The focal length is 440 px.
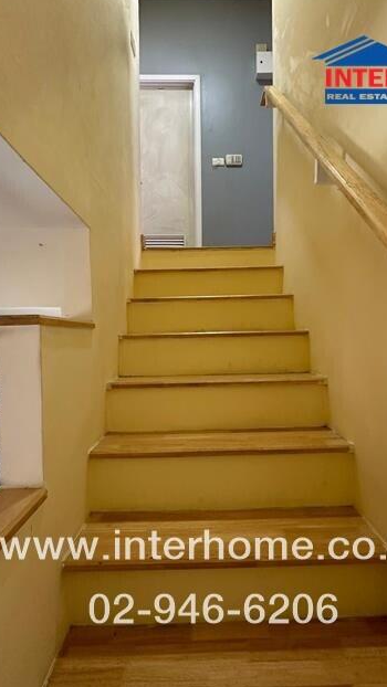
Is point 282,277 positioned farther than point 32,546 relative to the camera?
Yes

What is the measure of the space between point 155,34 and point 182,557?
15.4 feet

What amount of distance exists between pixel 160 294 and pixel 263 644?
1849 mm

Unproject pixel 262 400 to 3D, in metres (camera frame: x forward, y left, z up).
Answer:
(1.77, -0.28, -0.23)

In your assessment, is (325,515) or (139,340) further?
(139,340)

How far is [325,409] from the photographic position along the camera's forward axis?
1752 mm

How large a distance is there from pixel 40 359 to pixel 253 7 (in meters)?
4.68

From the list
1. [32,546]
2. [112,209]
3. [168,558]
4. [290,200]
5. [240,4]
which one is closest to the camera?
[32,546]

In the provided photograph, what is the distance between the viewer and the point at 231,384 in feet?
5.81

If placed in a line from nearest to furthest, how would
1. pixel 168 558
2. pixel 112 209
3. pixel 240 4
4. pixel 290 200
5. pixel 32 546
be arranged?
pixel 32 546 < pixel 168 558 < pixel 112 209 < pixel 290 200 < pixel 240 4

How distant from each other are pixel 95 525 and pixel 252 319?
132cm

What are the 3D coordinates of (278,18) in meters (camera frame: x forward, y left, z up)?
(2.47, -0.48, 1.86)

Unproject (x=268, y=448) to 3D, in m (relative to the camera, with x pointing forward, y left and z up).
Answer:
(1.48, -0.25, -0.36)

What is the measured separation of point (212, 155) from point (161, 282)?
231cm

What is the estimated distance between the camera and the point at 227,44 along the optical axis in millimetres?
4255

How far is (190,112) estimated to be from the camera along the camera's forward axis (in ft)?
14.5

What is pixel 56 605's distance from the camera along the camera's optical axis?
1159mm

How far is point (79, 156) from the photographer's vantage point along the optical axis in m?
1.42

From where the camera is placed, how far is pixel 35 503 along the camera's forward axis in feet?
3.42

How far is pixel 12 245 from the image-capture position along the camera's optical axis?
5.19 feet

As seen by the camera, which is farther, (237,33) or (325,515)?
(237,33)

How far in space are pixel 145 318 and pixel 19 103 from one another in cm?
145

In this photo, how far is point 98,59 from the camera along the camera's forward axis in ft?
5.63
